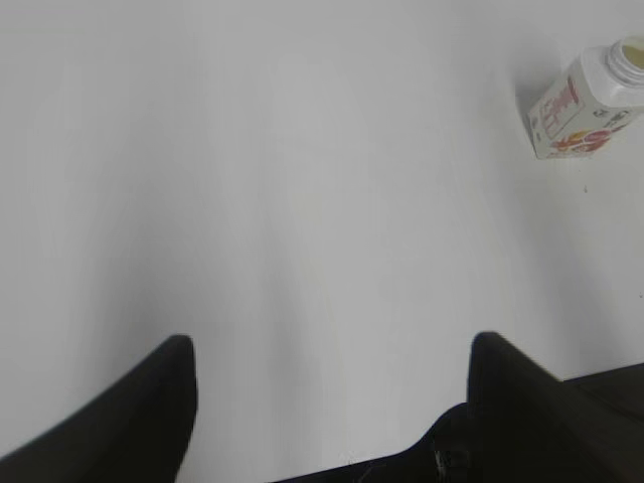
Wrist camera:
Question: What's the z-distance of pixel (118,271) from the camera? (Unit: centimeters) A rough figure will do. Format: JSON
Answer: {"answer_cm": 40}

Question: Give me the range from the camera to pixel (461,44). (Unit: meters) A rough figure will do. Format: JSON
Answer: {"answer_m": 0.50}

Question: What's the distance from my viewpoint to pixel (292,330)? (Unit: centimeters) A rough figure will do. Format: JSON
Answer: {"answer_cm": 40}

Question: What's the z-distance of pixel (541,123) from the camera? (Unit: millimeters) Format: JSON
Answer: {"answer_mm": 449}

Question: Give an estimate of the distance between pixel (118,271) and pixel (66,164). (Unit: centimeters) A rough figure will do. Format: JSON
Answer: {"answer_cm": 11}

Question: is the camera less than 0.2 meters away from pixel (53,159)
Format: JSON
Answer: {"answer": false}

